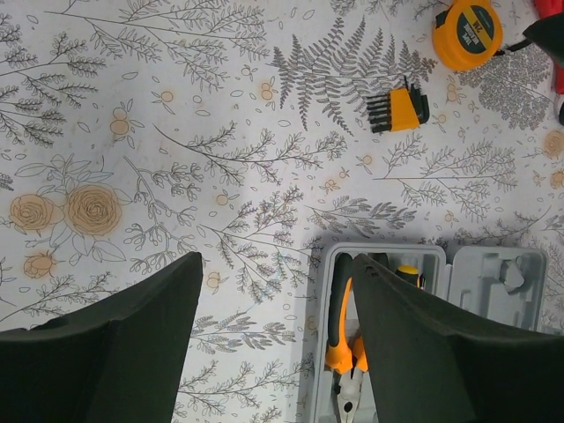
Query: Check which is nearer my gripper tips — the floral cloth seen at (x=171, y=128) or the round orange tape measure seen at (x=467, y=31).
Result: floral cloth
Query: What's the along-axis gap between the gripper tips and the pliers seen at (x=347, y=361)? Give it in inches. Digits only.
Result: 0.5
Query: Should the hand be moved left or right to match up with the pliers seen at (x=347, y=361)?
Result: right
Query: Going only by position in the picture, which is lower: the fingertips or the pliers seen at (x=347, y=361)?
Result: the pliers seen at (x=347, y=361)
